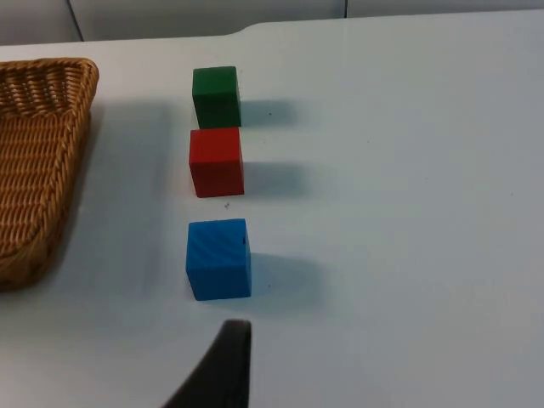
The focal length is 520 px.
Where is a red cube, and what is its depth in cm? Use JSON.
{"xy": [216, 163], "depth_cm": 49.1}
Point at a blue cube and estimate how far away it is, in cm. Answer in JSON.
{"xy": [218, 265], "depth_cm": 40.9}
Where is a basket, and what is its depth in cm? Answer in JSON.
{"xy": [46, 93], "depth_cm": 61.0}
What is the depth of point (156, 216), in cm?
51.9
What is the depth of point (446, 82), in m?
0.634
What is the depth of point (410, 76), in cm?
64.6
